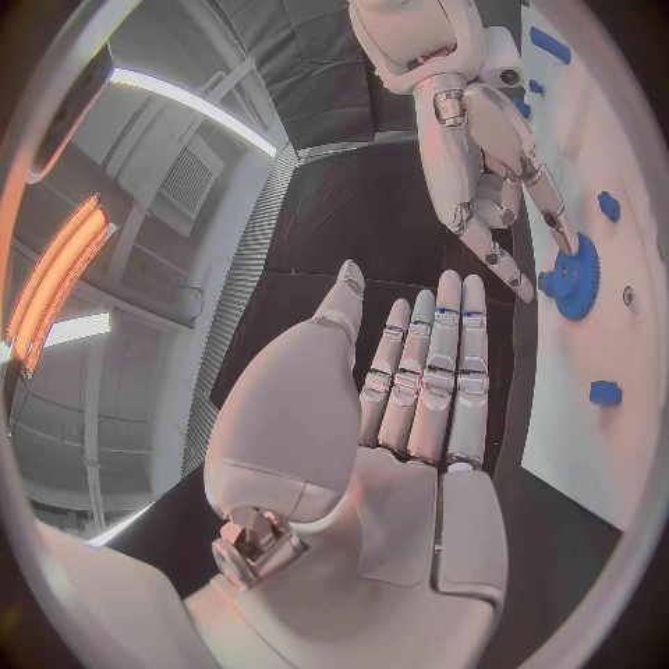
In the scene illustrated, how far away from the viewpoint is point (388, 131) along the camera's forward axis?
92.6 centimetres

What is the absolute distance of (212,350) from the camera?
123.4 cm

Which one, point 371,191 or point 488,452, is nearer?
point 488,452

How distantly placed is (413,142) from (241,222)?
4.765 ft

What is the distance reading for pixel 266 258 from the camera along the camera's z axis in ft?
3.66

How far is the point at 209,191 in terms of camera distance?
1.66 metres

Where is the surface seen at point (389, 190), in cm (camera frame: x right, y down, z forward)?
(26.1, -59.1, 81.8)

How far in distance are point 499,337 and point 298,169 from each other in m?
1.51

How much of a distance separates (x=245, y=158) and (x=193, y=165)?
2.180ft

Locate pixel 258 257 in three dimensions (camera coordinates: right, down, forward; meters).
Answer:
(-0.542, -0.445, 1.194)

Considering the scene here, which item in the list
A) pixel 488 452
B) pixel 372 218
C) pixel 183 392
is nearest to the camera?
pixel 488 452

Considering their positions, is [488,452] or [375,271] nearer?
[488,452]

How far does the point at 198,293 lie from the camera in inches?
57.97

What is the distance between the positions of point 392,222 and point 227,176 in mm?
2147

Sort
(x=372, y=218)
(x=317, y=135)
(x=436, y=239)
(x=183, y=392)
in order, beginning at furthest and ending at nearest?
(x=183, y=392), (x=317, y=135), (x=372, y=218), (x=436, y=239)

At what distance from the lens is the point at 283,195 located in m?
1.21

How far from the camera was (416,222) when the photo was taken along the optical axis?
2.370ft

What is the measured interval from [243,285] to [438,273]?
3.903ft

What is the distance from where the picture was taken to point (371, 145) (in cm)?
95.7

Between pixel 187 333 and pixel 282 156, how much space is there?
1.61 m

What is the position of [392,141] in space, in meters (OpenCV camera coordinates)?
(0.337, -0.965, 0.895)

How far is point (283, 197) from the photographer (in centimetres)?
120.1

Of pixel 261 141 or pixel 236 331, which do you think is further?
pixel 261 141
